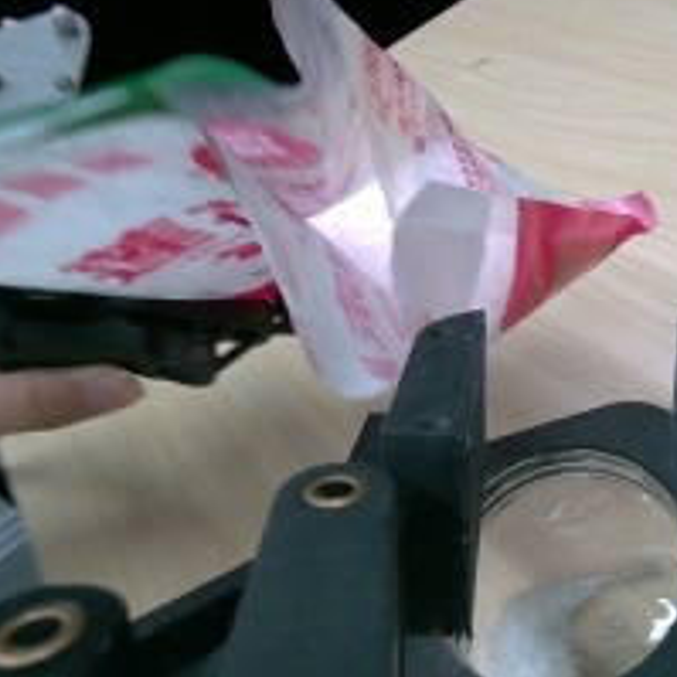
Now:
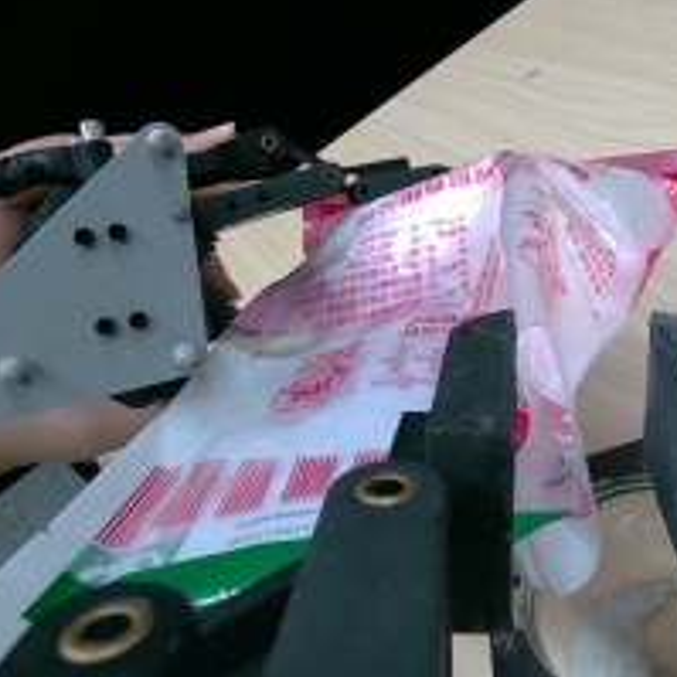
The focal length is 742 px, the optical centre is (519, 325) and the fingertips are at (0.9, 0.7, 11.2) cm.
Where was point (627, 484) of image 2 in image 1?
[556, 465]
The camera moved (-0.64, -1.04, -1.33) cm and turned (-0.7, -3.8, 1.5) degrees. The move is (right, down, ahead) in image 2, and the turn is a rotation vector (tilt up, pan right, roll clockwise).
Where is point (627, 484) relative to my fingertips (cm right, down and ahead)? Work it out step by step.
Same point in image 1: (556, 465)
Lens distortion: small
With the camera's turn undone = (556, 465) rotated by (0.7, 3.8, -1.5) degrees = (609, 455)
Disparity in y = 455 - 484 = -29 px
Pixels from centre = 455 - 325 = 130 px
Depth = (focal length · move down - pixels from centre · move ahead) / disparity = (742 · (-1.04) - 130 · (-1.33)) / (-29) = (-771.68 - (-172.9)) / (-29) = -598.78 / (-29) = 20.6 cm
Right of the camera = (x - centre x) · depth / focal length = (627 - 519) · 20.6 / 742 = 3.0 cm
Down from the camera = (y - centre y) · depth / focal length = (484 - 325) · 20.6 / 742 = 4.4 cm
Offset = (right, down, depth) - fingertips = (3.0, 4.4, 20.6) - (0.9, 0.7, 11.2) = (2.1, 3.7, 9.4) cm
Between the fingers? no
